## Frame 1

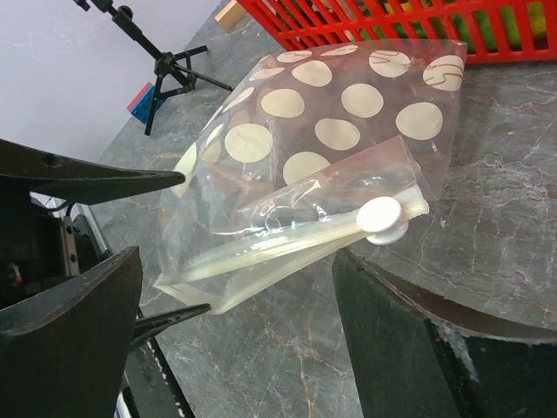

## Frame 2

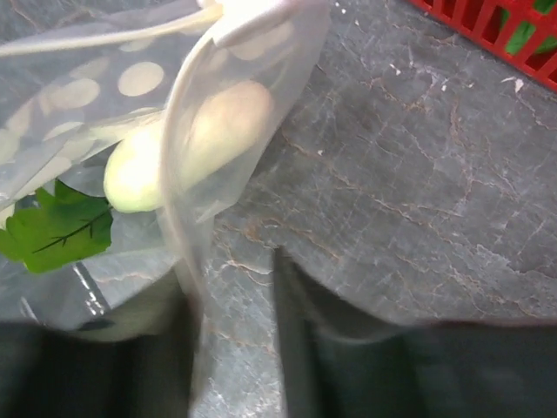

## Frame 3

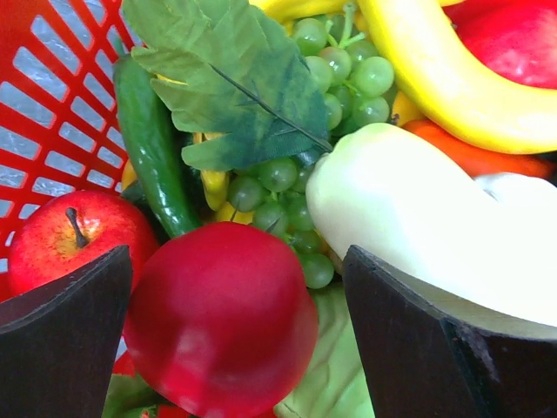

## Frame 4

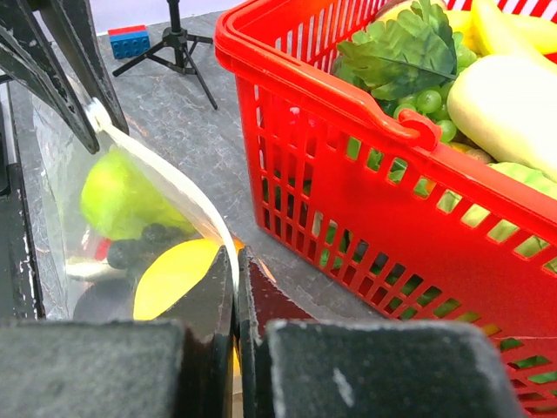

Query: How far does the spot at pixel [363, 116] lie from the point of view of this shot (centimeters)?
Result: 20.6 cm
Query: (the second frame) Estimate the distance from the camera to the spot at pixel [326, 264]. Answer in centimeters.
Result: 27.0 cm
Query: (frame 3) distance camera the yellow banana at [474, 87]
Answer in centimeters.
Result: 18.8 cm
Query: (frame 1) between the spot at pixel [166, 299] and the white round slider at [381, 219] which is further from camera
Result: the spot at pixel [166, 299]
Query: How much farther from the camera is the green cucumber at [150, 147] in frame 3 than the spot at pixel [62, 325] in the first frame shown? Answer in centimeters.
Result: 11.4 cm
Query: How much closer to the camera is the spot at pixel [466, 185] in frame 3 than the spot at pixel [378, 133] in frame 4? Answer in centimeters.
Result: 4.9 cm
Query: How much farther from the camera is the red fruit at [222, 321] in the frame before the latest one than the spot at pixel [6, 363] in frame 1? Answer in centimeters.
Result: 6.4 cm
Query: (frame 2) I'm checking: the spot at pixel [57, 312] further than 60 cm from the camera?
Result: no
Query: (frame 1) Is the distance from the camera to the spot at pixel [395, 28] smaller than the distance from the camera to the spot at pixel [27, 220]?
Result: no
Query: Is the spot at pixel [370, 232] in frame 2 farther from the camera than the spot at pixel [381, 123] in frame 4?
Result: yes
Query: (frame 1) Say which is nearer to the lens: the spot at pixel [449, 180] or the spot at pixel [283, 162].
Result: the spot at pixel [283, 162]
